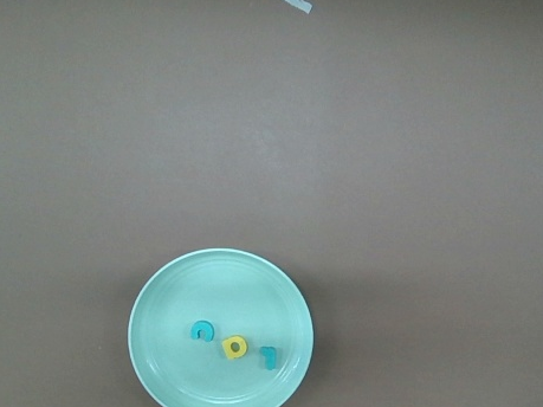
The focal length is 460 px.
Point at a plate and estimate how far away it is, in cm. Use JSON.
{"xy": [230, 289], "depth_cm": 50.6}
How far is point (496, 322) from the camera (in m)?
0.529
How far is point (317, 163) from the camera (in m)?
0.499
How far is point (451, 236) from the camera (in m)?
0.514
